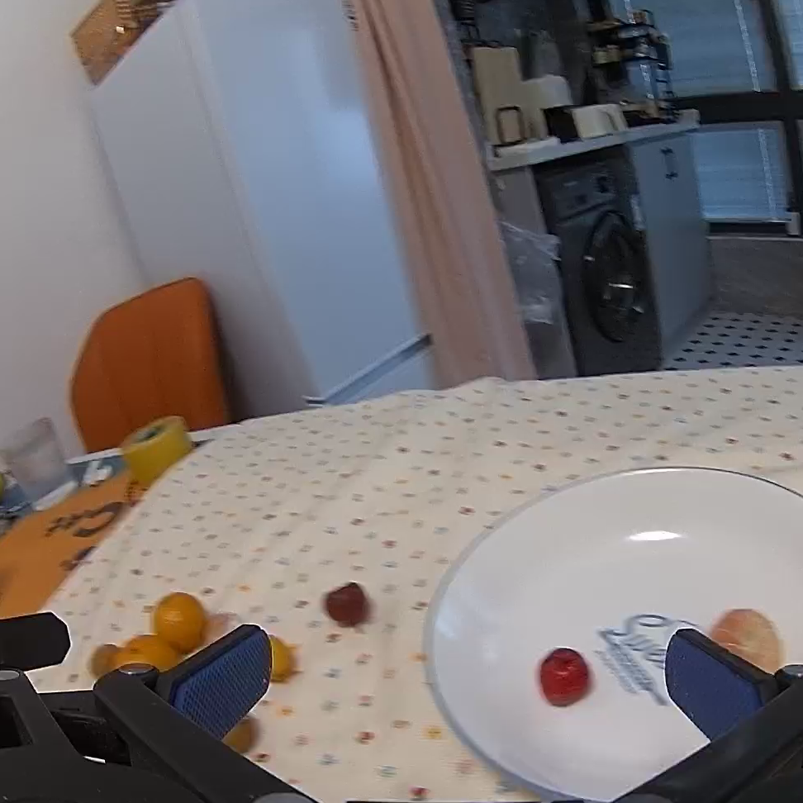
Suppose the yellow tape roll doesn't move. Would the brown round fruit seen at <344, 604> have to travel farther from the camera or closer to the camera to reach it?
farther
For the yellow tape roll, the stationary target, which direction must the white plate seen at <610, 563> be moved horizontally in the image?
left
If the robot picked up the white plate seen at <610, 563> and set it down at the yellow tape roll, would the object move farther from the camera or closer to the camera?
farther
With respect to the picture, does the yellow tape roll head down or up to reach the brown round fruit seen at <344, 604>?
down
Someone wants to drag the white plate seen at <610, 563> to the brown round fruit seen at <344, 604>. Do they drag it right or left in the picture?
left
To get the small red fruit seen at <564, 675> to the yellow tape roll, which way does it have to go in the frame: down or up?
up
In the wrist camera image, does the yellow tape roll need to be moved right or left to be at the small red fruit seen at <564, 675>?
right
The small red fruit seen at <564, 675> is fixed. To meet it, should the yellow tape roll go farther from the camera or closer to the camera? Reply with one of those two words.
closer
